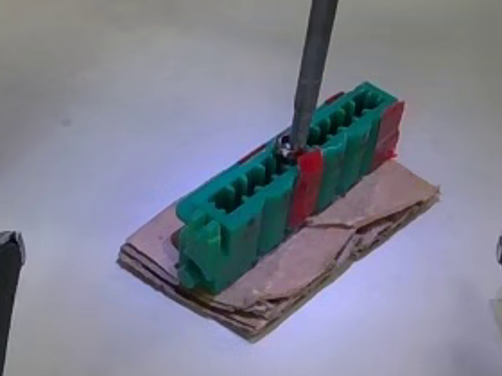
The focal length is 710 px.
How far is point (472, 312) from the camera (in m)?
0.110
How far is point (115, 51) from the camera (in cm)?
15.8
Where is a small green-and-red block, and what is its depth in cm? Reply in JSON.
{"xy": [241, 213], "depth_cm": 10.4}
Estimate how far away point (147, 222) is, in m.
0.120
